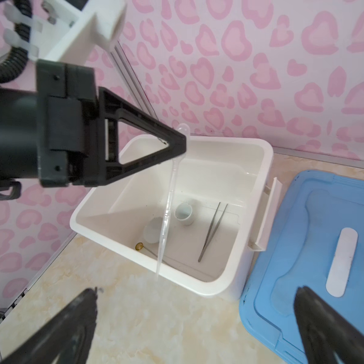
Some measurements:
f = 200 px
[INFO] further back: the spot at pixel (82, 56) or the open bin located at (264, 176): The open bin located at (264, 176).
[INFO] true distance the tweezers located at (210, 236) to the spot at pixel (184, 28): 45.3cm.
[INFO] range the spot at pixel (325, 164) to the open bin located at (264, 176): 26.5cm.
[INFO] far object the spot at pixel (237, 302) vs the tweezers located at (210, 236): The tweezers located at (210, 236).
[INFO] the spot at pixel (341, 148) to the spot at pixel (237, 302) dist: 39.0cm.
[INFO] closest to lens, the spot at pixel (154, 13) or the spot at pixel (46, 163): The spot at pixel (46, 163).
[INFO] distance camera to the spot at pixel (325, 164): 44.2cm.
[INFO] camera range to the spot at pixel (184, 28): 47.8cm.
